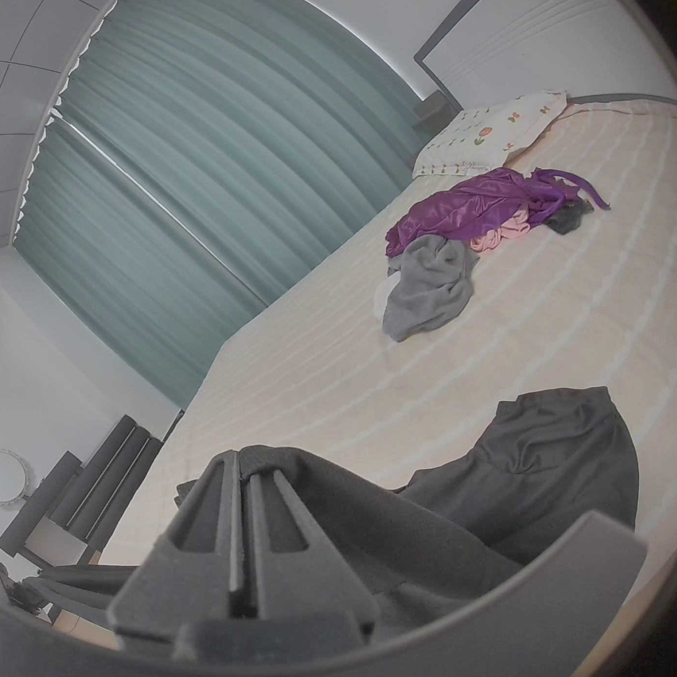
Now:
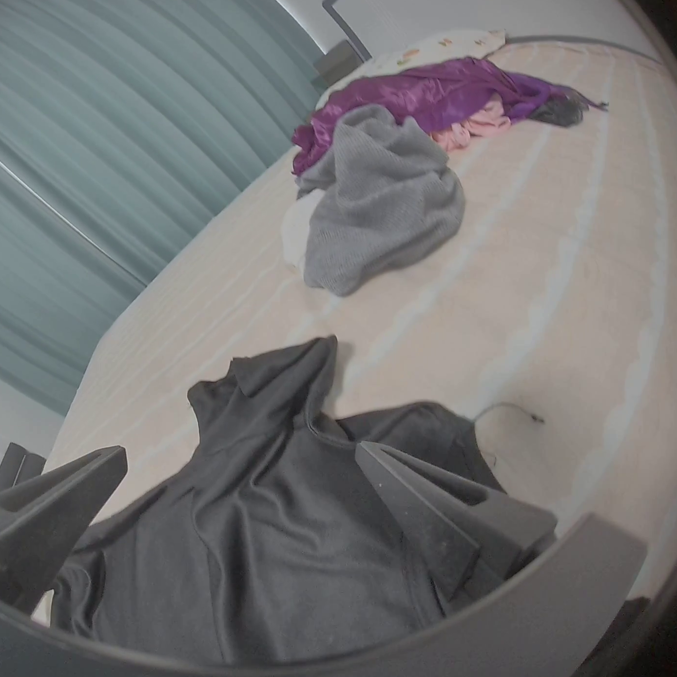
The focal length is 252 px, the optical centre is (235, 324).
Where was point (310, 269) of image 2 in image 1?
[384, 325]
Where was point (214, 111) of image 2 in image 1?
[327, 159]
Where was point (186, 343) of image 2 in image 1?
[309, 356]
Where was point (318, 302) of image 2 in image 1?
[386, 342]
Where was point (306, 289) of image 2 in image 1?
[382, 334]
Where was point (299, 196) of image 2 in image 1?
[388, 272]
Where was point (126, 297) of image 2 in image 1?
[249, 311]
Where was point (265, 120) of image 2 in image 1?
[371, 165]
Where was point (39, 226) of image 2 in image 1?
[179, 247]
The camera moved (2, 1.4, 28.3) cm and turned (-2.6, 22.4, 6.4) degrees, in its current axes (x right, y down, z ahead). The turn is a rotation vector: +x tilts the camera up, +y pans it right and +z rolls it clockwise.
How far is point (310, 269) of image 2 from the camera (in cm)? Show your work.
In image 1: (384, 325)
Lens distortion: too large to triangulate
Depth by eye ≈ 25.0 cm
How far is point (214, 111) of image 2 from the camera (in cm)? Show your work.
In image 1: (327, 159)
Lens distortion: too large to triangulate
Depth by eye ≈ 103.7 cm
